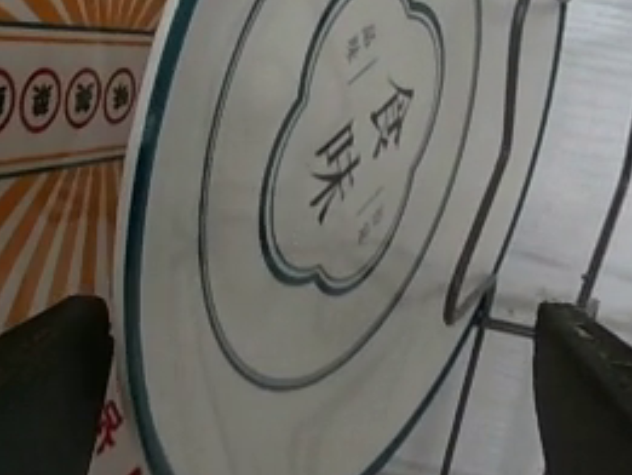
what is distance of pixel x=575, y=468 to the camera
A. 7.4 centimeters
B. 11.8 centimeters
B
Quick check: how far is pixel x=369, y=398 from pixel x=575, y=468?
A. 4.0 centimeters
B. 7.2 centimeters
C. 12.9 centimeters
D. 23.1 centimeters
C
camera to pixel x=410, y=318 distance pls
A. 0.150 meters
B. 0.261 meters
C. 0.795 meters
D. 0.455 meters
B
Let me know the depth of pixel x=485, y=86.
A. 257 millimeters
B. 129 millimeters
A
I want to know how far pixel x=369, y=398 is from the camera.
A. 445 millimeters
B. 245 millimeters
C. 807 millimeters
B
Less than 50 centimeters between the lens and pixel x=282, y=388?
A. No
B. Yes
B
